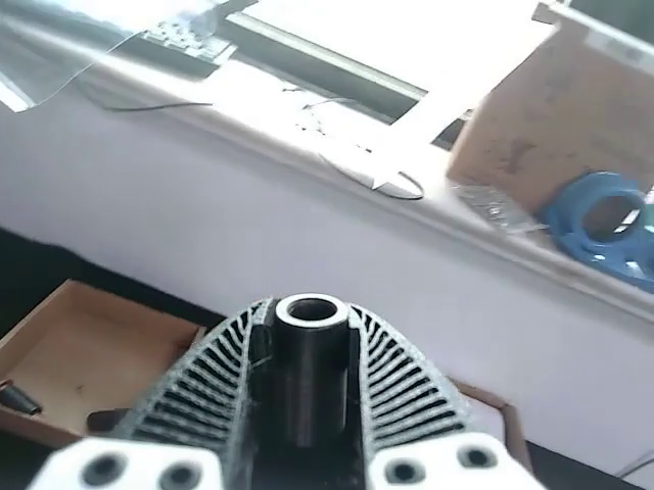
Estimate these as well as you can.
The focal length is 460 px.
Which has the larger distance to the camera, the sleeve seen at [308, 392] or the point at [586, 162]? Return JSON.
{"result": "point at [586, 162]"}
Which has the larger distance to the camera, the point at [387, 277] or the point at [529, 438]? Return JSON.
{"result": "point at [529, 438]"}
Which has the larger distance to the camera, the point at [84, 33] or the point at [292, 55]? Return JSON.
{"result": "point at [292, 55]"}
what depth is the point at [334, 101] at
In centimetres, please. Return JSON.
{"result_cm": 53.7}
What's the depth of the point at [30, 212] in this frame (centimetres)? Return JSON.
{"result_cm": 55.0}
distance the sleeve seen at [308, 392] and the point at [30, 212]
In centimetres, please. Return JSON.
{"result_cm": 56.7}
